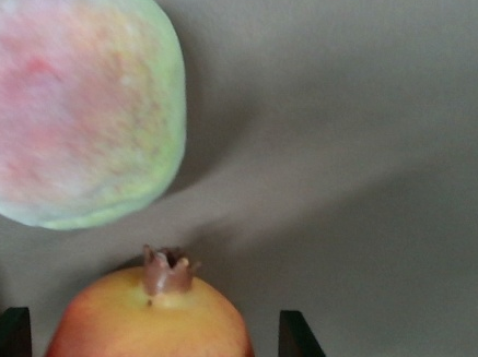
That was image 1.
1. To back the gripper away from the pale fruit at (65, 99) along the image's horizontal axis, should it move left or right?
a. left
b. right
b
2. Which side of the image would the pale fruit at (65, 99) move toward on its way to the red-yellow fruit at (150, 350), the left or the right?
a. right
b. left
a
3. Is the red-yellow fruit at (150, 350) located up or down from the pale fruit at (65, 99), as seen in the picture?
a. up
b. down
b
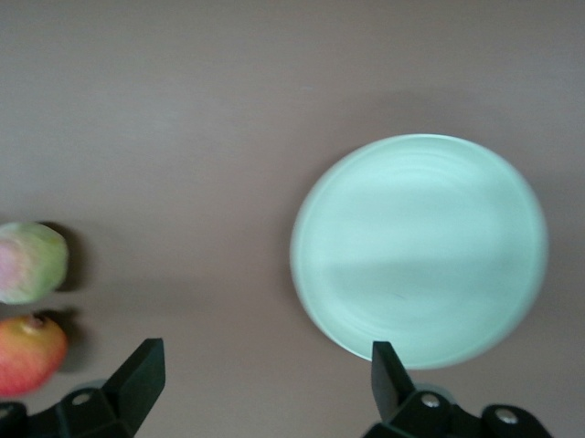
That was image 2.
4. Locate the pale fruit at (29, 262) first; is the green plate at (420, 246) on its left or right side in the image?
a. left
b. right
b
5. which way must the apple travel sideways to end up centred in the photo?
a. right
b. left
a
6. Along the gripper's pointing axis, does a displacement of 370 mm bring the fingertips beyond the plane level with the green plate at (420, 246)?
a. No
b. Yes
b
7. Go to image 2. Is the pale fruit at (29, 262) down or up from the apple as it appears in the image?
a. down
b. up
b
